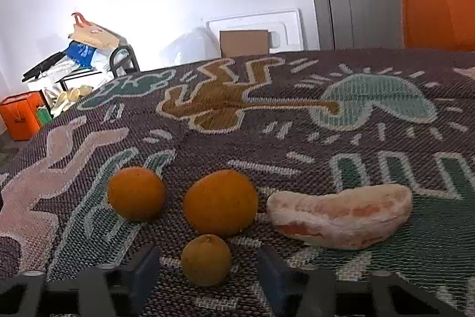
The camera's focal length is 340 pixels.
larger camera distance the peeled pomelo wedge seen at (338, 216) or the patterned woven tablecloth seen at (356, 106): the patterned woven tablecloth
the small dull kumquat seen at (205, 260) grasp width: 1.0 inches
